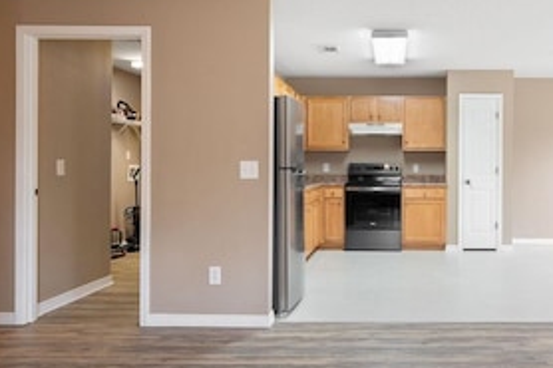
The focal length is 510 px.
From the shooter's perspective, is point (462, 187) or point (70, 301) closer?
point (70, 301)

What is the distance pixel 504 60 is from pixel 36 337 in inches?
214

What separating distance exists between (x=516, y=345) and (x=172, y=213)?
2.47 meters

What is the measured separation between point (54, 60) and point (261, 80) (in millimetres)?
1759

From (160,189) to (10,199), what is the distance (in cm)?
102

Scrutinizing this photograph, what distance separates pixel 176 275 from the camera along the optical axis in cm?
384

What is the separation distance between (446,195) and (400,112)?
1.36 metres

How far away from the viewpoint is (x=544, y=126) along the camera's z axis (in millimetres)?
6849

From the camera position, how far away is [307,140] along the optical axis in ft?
24.6

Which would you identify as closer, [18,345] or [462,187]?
[18,345]

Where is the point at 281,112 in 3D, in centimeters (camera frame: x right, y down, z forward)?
(8, -53, 383)

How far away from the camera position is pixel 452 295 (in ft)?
14.0

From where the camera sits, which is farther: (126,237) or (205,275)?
(126,237)

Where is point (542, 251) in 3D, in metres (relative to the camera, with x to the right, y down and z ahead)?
(3.59, 0.92, 6.30)

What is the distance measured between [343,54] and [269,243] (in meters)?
3.03

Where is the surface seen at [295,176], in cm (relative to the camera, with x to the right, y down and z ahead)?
(20, -7, 408)

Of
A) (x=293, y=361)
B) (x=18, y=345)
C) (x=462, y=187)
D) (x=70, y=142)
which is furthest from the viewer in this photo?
(x=462, y=187)

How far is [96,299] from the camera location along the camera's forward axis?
186 inches

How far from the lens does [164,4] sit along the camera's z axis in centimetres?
380

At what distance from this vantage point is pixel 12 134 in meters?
4.03

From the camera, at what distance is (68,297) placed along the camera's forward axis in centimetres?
463

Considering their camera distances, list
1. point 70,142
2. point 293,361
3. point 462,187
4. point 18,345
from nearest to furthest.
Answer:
point 293,361 < point 18,345 < point 70,142 < point 462,187

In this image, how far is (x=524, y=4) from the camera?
12.2 feet
